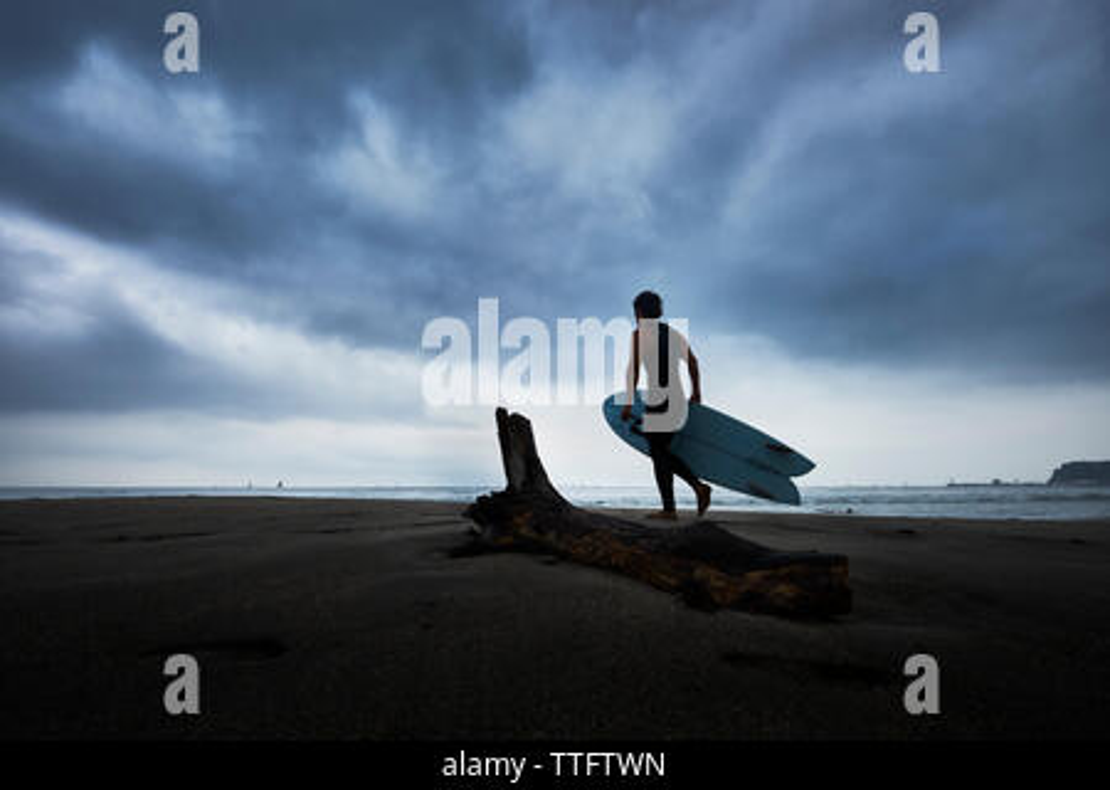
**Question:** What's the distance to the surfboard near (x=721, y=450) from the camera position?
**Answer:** roughly 4929 millimetres

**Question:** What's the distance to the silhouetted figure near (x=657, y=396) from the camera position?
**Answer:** roughly 4831 millimetres

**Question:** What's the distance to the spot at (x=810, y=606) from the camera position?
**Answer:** roughly 2180 millimetres

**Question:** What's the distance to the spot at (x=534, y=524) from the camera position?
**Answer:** roughly 2932 millimetres

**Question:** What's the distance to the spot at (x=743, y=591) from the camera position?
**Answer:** roughly 2213 millimetres

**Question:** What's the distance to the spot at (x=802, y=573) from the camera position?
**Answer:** roughly 2193 millimetres

